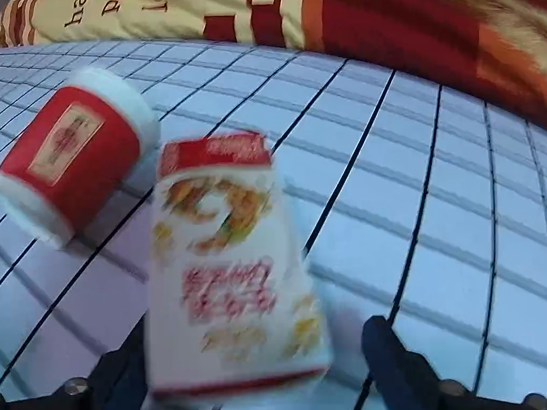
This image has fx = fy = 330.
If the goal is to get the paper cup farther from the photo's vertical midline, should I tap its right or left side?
right
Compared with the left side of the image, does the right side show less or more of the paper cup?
less
